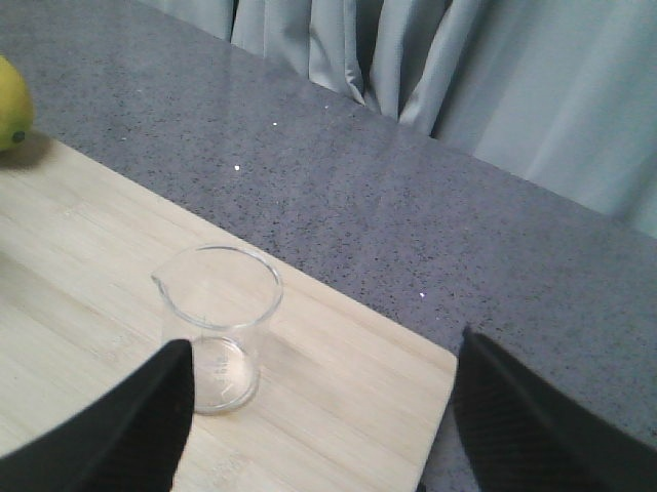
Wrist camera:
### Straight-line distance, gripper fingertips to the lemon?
29.7 cm in a straight line.

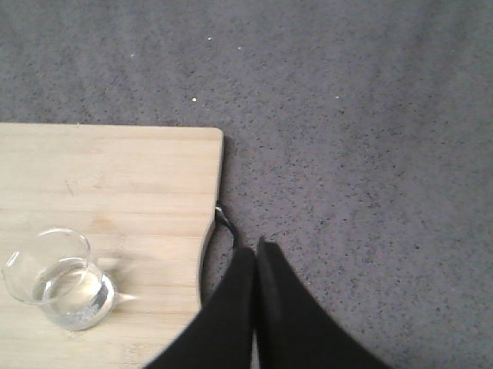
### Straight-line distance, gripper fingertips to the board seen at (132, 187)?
26.8 cm in a straight line.

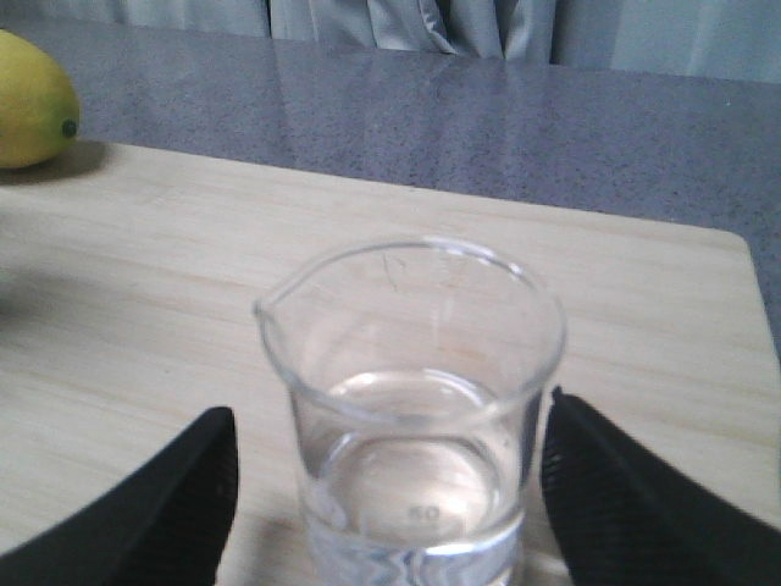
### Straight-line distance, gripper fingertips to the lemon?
25.0 cm in a straight line.

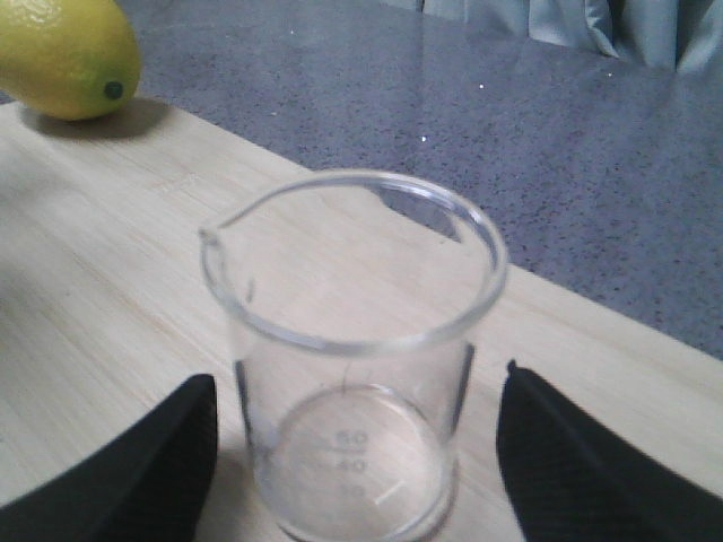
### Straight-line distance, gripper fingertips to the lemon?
20.6 cm in a straight line.

